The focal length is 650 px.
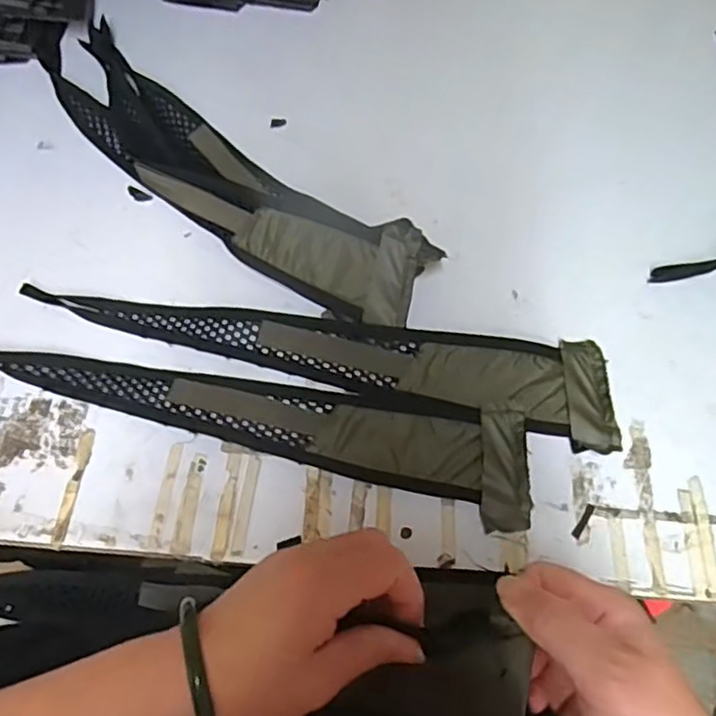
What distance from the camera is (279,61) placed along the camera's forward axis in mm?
671

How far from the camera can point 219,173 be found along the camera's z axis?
22.70 inches

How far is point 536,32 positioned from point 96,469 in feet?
2.015

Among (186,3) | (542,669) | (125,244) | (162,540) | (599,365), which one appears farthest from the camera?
(186,3)

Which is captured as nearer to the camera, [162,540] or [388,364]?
[162,540]

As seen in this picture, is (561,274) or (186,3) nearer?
(561,274)

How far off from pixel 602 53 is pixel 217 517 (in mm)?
602

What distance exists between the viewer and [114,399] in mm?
501

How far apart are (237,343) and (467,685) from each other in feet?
1.026

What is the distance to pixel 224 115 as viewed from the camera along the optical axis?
24.68 inches

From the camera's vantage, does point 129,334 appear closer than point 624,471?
No

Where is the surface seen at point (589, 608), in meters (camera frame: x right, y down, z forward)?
(0.107, 0.116, 0.301)

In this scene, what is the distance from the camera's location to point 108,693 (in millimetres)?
287

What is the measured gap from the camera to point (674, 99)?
0.645m

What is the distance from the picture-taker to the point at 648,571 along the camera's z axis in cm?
45.0

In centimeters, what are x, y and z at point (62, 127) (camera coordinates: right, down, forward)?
(-28.8, -22.4, 62.4)

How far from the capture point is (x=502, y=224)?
0.580m

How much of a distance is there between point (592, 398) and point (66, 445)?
402mm

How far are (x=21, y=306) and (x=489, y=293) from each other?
39.6cm

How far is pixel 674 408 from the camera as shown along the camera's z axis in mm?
502

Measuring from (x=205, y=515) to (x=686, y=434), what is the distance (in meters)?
0.364

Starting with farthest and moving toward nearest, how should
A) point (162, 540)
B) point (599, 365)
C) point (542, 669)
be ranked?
1. point (599, 365)
2. point (162, 540)
3. point (542, 669)

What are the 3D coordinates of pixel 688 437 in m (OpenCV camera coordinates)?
(0.249, 0.060, 0.492)
